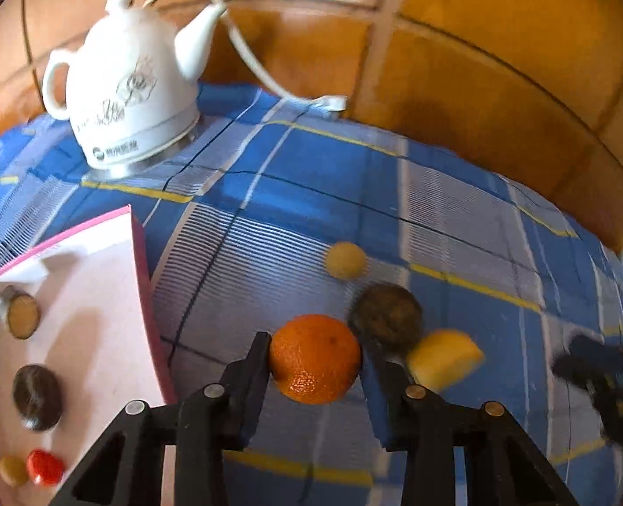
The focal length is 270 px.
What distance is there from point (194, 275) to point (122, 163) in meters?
0.160

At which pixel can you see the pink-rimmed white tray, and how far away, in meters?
[94,292], 0.146 meters

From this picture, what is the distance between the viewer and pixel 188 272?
16.7 cm

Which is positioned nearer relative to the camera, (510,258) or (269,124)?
(510,258)

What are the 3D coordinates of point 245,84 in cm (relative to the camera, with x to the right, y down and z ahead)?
(-9.7, -24.8, 33.3)

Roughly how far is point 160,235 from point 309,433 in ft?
0.557

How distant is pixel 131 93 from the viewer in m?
0.165

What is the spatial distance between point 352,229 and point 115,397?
0.207 meters

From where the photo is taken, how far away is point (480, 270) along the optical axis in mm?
214

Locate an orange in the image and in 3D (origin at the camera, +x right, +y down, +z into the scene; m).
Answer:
(315, 357), at (0.001, 0.036, 0.088)

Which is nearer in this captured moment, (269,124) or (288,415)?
(288,415)

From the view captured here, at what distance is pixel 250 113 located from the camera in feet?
1.022

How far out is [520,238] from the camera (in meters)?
0.252

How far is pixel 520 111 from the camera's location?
0.257 meters

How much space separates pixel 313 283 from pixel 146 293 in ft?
0.357

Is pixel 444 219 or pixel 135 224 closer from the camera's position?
pixel 135 224

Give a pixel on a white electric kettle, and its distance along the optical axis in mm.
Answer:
[125,89], 160 mm

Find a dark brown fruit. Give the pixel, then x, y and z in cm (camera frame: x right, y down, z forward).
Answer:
[385,318], at (4.3, 3.7, 14.8)

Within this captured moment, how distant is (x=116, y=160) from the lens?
207 mm

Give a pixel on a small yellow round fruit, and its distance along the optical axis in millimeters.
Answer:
(345, 261), 172 millimeters

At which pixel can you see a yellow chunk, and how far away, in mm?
[443, 362], 137 mm

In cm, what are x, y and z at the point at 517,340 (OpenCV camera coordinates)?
(18.1, 7.3, 17.8)

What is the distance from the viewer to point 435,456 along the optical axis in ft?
0.149
